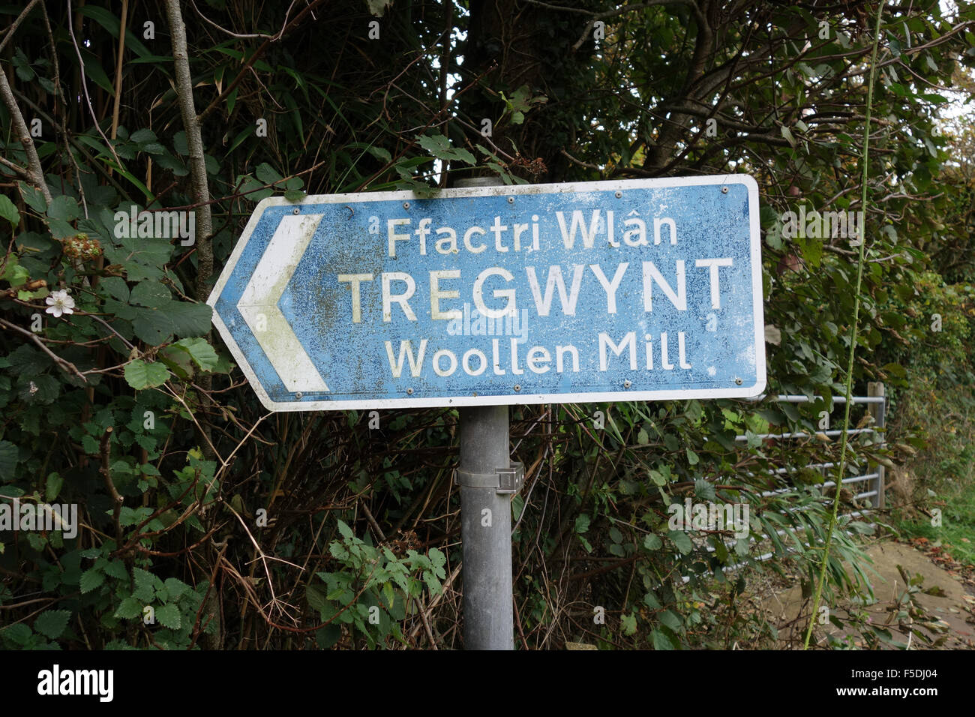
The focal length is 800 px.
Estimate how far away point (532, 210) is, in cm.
108.8
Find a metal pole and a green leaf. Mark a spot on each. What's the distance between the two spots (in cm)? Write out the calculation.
Metal pole: at (487, 520), depth ≈ 109.3 cm
Green leaf: at (445, 148), depth ≈ 128.7 cm
Offset in the image plane ≈ 56.5 cm
Depth offset = 128.7 - 109.3 = 19.4 cm
Straight-line distance = √(offset in the image plane² + depth offset²) = √(56.5² + 19.4²) = 59.7 cm
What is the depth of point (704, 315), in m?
1.063
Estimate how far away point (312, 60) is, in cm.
173.4
